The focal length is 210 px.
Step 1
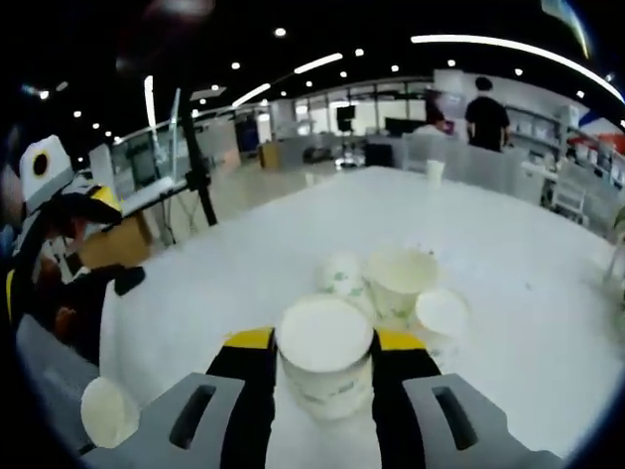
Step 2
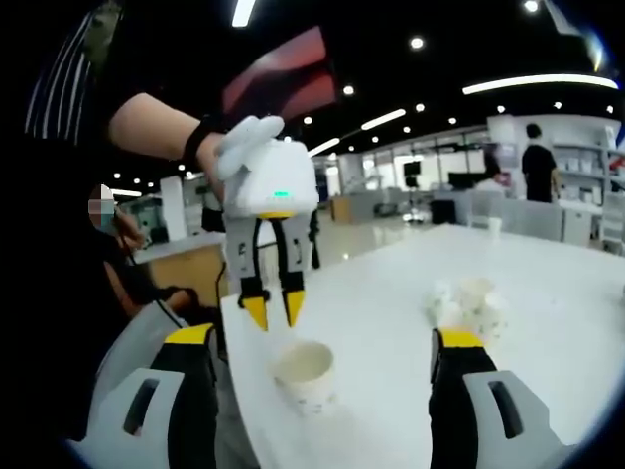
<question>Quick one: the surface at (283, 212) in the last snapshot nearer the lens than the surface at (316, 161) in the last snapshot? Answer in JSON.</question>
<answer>{"result": true}</answer>
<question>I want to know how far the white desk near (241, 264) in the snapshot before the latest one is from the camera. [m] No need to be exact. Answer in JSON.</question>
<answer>{"result_m": 0.4}</answer>
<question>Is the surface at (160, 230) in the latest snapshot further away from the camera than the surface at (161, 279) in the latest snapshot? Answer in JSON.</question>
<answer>{"result": true}</answer>
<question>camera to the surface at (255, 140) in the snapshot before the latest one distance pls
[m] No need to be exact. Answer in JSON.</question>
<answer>{"result_m": 5.1}</answer>
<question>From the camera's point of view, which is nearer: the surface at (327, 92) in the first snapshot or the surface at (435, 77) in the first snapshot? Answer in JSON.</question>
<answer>{"result": "surface at (435, 77) in the first snapshot"}</answer>
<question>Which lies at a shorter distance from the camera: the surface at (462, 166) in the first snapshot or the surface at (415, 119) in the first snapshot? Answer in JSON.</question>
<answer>{"result": "surface at (462, 166) in the first snapshot"}</answer>
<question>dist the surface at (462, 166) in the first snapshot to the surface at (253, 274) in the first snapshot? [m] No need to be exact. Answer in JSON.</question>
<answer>{"result_m": 0.9}</answer>
